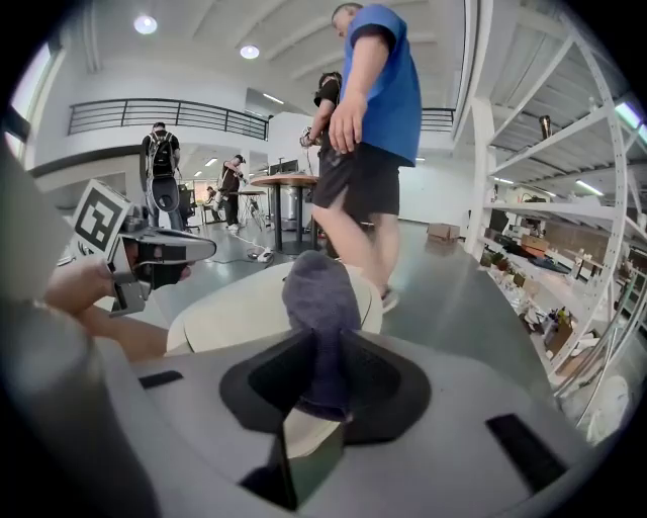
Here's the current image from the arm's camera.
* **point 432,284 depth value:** 1.02 m
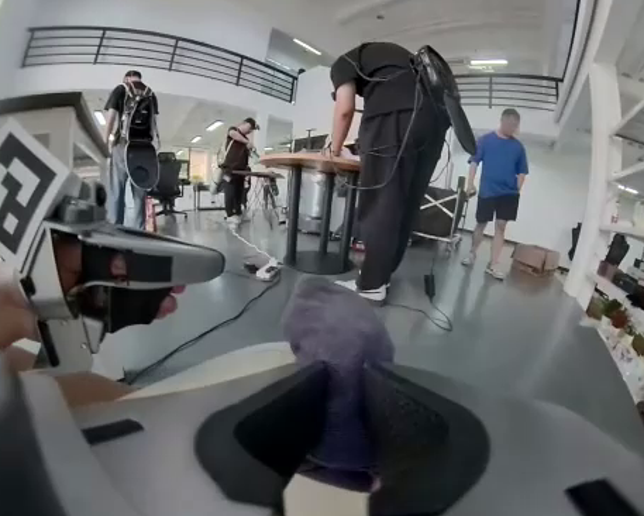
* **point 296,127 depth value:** 4.80 m
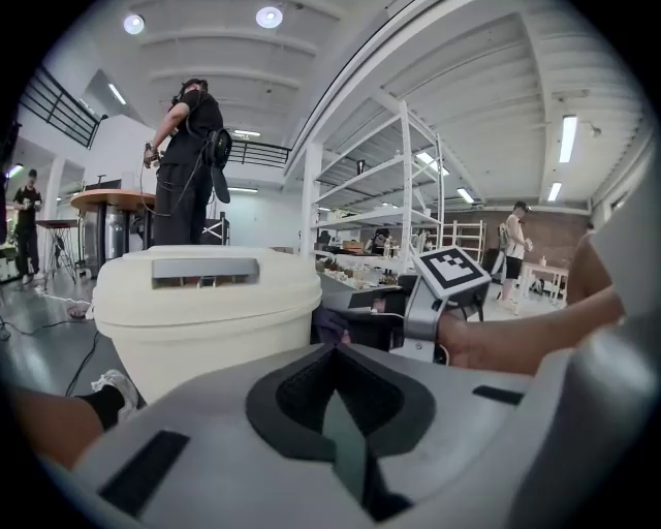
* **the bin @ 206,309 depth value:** 0.07 m
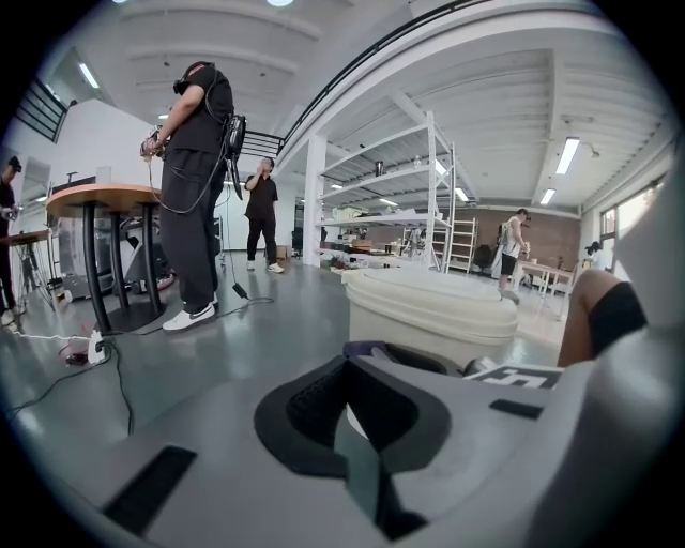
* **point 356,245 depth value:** 2.32 m
